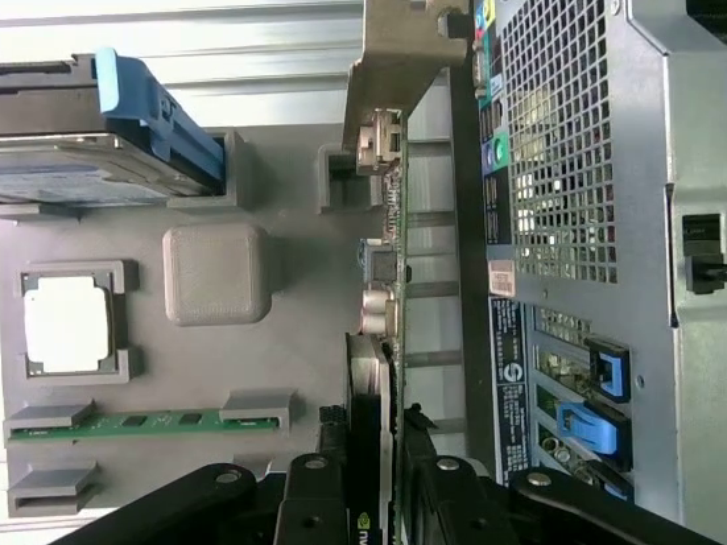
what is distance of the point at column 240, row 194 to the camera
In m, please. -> 0.258 m
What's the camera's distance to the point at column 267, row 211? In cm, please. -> 28.8 cm
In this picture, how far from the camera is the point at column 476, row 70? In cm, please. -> 27.0 cm
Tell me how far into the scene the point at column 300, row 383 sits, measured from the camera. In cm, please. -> 29.4 cm
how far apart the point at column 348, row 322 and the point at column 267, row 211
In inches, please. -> 3.0 in
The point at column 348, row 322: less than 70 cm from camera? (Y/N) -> Y
